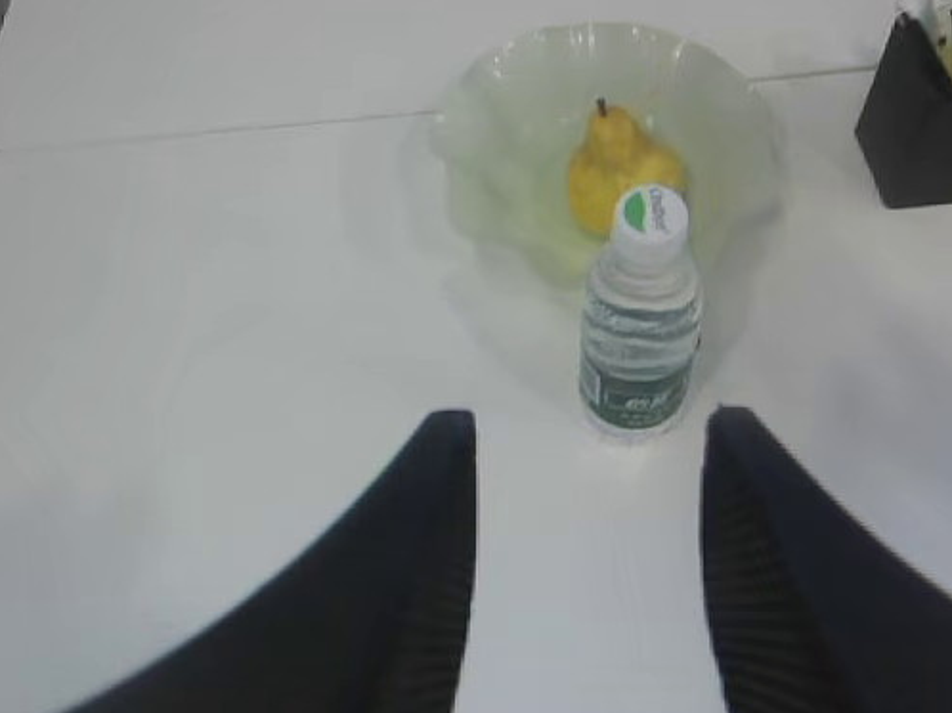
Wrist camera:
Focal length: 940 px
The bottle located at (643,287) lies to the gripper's right.
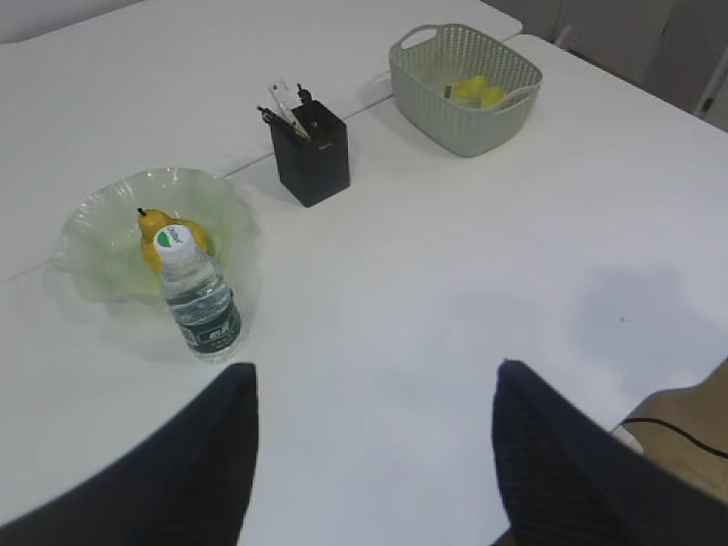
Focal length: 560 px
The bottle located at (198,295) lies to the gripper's left.
